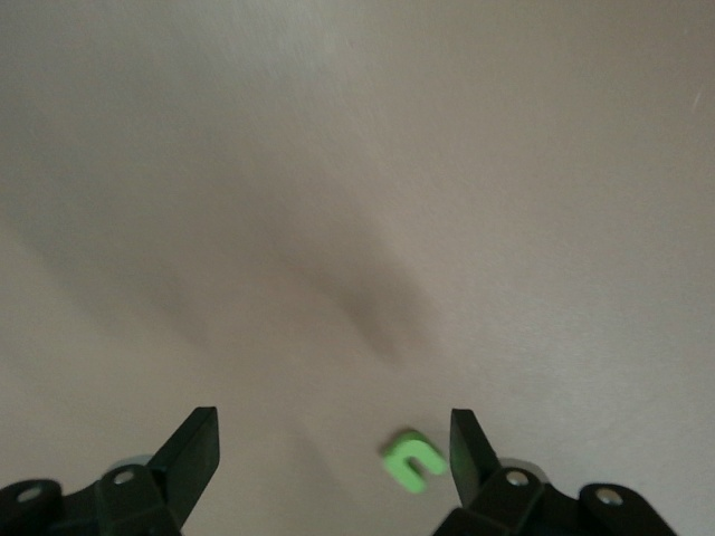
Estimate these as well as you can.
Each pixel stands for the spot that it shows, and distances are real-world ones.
Euclidean distance the spot at pixel column 430, row 131 to the spot at pixel column 518, row 171: 43 mm
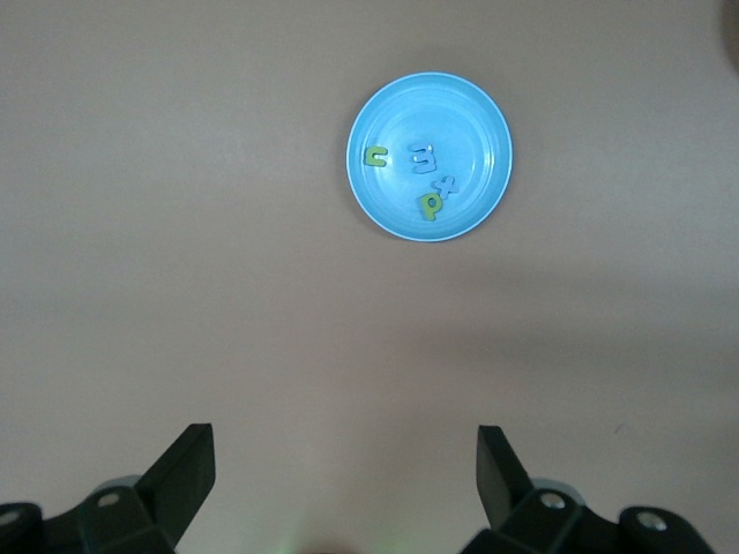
Euclidean distance the spot at pixel column 110, row 70 to the spot at pixel column 721, row 528: 1039 mm
